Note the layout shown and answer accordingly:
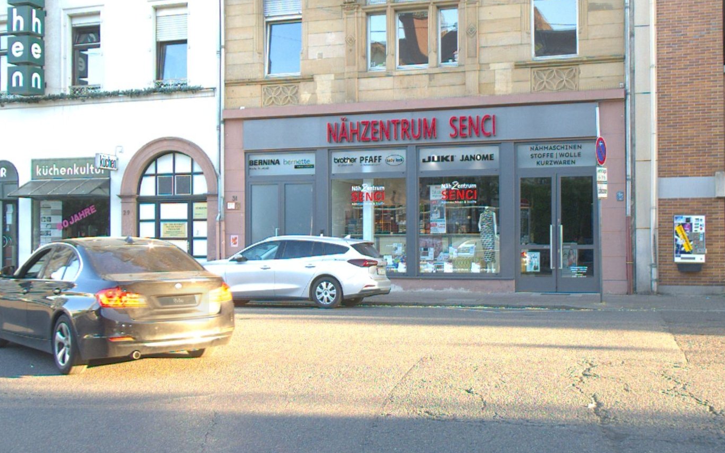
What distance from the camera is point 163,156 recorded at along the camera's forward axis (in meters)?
24.4

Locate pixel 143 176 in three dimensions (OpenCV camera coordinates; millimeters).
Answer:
(-6256, -1345, 24635)

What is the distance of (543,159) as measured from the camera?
2088 centimetres

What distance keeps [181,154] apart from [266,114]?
2.91m

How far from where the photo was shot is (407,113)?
71.5 ft

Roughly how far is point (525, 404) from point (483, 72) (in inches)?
594

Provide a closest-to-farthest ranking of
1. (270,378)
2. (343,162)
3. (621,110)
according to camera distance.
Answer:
(270,378), (621,110), (343,162)

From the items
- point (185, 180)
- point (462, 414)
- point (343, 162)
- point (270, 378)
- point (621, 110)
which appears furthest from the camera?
point (185, 180)

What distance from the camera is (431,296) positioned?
20.4 meters

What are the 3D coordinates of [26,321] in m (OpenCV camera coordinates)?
(-4.07, 1.09, 10.48)

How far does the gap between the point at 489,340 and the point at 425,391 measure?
141 inches

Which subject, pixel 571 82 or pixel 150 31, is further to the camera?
pixel 150 31

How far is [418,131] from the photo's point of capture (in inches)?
855

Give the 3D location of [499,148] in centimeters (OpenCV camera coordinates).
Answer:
(340, -186, 2127)

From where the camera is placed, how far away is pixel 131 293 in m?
8.68

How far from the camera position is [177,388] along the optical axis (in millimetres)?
8471

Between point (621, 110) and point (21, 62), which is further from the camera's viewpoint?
point (21, 62)

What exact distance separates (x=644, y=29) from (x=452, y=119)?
4955 millimetres

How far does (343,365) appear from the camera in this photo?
376 inches

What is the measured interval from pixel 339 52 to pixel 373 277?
23.4ft

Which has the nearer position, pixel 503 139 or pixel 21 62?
pixel 503 139

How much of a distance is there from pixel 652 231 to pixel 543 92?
4078 millimetres

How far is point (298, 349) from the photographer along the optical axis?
10.7m
